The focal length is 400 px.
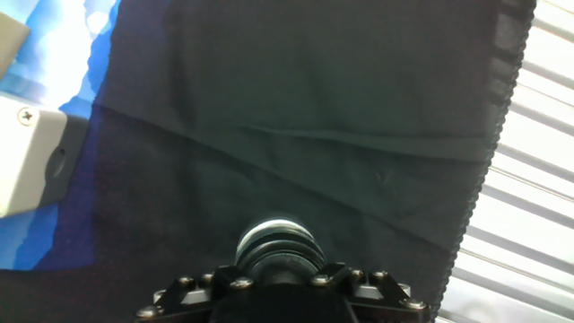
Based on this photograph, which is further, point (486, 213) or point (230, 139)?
point (486, 213)

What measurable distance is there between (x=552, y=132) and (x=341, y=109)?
0.641ft

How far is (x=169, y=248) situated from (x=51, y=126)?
13.3 cm

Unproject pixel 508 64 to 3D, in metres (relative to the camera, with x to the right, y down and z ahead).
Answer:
(0.196, -0.084, 0.363)

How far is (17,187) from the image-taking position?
256 mm

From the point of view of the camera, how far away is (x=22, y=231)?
330 millimetres

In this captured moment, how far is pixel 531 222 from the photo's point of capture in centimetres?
37.0

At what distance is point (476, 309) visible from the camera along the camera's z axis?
0.366 m

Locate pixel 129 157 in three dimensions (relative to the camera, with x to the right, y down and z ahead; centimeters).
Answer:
(-13.2, 0.0, 33.6)

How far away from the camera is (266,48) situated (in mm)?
344

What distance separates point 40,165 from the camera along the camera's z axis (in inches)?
10.87

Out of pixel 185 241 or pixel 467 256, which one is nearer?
pixel 185 241

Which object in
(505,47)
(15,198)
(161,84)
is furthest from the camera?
(505,47)

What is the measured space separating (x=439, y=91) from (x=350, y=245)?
15.6cm

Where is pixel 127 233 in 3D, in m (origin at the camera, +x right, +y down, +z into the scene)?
(-0.134, 0.063, 0.337)

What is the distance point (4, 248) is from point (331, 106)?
0.293 m

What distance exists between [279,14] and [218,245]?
0.202 meters

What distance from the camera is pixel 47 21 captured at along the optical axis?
0.329m

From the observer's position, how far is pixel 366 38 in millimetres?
352

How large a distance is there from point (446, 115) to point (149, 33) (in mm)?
263

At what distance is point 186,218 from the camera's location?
341mm

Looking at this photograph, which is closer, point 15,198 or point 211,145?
point 15,198

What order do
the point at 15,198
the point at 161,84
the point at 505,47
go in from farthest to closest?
the point at 505,47 → the point at 161,84 → the point at 15,198
